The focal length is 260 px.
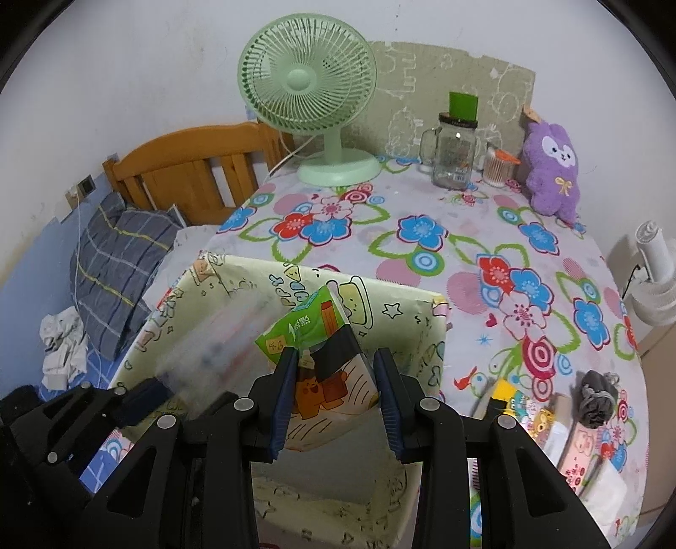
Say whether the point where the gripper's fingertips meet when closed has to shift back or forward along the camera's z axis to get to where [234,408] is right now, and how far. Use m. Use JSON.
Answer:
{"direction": "back", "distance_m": 0.055}

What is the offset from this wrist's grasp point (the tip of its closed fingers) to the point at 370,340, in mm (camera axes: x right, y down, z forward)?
(26, 3, 70)

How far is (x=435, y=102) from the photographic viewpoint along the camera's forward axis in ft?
1.375

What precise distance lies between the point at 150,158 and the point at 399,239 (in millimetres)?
914

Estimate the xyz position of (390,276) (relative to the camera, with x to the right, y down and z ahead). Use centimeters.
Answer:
(6.4, -1.5, 29.9)

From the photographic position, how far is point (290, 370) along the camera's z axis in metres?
0.101

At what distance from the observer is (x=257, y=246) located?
35.9cm

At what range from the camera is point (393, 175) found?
477 millimetres

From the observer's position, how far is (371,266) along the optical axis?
314mm

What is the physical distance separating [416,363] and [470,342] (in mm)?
117

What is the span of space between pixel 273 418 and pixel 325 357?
1.88 inches

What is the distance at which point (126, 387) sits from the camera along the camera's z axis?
12.9 cm

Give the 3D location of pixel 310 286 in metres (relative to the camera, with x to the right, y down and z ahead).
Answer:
(-0.018, -0.002, 0.182)

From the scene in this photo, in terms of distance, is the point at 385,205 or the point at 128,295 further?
the point at 128,295

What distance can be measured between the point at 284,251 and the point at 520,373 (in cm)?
32.1

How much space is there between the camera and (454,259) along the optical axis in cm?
31.1

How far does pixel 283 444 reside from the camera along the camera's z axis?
0.248 ft

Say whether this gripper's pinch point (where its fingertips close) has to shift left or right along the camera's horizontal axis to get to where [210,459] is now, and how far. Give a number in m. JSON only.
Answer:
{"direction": "left", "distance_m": 0.034}

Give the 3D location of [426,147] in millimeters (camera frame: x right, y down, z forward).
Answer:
(208, -324, 505)

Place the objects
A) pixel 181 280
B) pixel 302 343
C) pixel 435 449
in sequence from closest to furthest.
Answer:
pixel 435 449 → pixel 302 343 → pixel 181 280

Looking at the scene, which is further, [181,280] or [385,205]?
[385,205]

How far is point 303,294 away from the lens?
18.9 cm

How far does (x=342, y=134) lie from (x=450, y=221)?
1.173 feet

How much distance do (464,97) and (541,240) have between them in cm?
26.9

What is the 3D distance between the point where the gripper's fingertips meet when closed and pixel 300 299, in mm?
76

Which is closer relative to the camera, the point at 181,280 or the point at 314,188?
the point at 181,280

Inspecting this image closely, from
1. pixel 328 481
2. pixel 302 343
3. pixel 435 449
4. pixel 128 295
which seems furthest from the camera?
pixel 128 295
